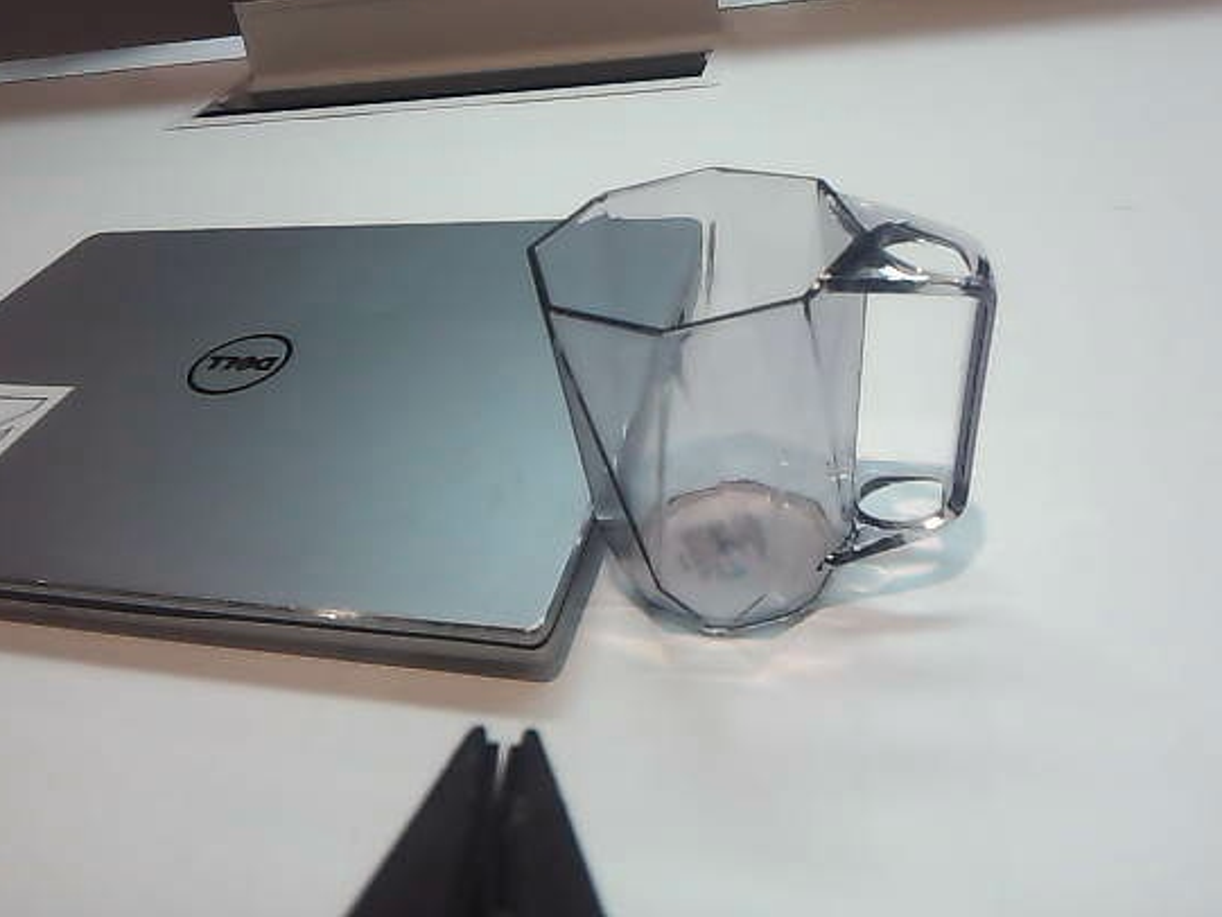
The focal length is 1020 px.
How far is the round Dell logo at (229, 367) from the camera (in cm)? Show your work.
Physical size ≈ 4.1 cm
Endpoints: (188, 381), (293, 346)
Size in pixels = √((293 - 188)² + (381 - 346)²) = 111 px
Distance from the camera = focal length · physical size / size in pixels = 1020 · 4.1 / 111 = 37.7 cm
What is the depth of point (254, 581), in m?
0.29
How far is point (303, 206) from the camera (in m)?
0.57
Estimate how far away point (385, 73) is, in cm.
75.1
